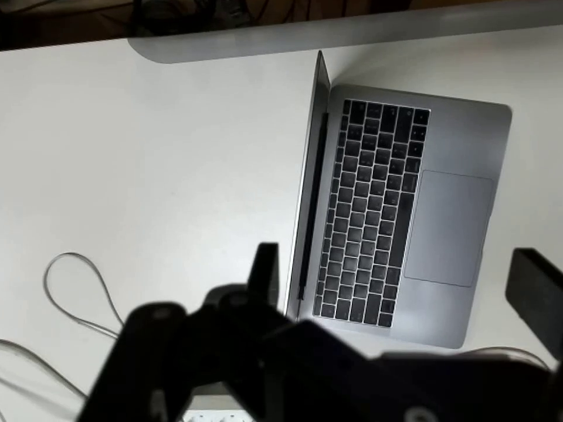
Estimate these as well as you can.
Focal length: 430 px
[request] what is distance of pixel x=154, y=299 to the camera
[reply] 59.3 cm
[request] Say which is nearer to the lens: pixel x=104, y=256 or pixel x=426, y=179.
[reply] Pixel x=426, y=179
[request] Give the depth of pixel x=431, y=330 relative to the camera.
[reply] 54.1 cm
[request] Say which is nearer to the lens: pixel x=559, y=368 or pixel x=179, y=232.
[reply] Pixel x=559, y=368
[request] depth of pixel x=535, y=354
[reply] 53.0 cm
